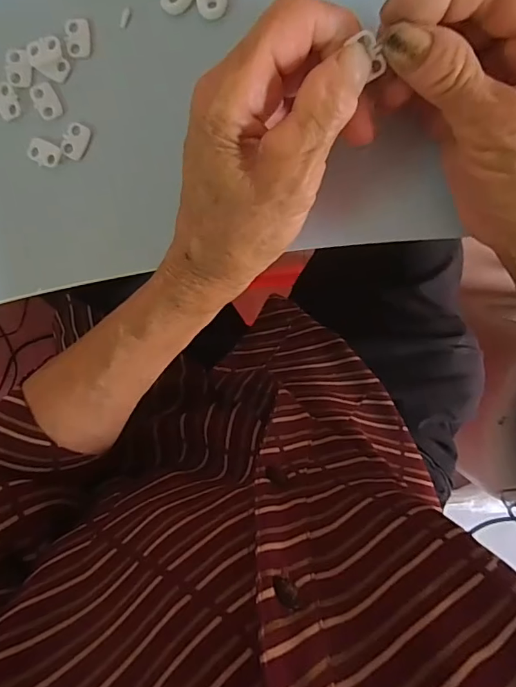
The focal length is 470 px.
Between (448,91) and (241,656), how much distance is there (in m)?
0.220

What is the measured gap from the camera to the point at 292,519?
251 mm

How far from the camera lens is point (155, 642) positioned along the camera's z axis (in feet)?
0.603

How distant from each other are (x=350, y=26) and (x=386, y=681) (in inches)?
9.65

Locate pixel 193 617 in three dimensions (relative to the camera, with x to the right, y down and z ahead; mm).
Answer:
(-26, 105, 189)

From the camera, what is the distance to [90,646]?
0.187m

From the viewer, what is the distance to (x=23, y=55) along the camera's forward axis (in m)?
0.219

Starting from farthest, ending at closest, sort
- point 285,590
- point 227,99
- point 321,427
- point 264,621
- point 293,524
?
point 321,427, point 293,524, point 285,590, point 264,621, point 227,99

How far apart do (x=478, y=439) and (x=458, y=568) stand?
57.3 centimetres

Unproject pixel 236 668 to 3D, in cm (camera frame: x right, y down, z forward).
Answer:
(-0.8, 11.4, 17.5)

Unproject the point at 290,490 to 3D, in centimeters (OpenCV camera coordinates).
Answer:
(1.7, 8.1, 27.0)

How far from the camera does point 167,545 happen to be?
0.224 metres

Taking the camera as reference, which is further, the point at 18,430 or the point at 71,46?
the point at 18,430

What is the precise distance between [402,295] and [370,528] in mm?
241

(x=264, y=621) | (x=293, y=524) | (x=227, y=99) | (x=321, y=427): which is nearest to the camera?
(x=227, y=99)

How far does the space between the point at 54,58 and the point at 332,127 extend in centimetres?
15.5

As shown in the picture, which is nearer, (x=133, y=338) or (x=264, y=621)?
(x=264, y=621)

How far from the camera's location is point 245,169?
0.170 metres

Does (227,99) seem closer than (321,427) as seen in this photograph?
Yes

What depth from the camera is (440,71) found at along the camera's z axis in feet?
0.551

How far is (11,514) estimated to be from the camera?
238 millimetres

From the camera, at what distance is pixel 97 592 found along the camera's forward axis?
210 mm

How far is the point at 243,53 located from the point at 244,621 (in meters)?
0.213
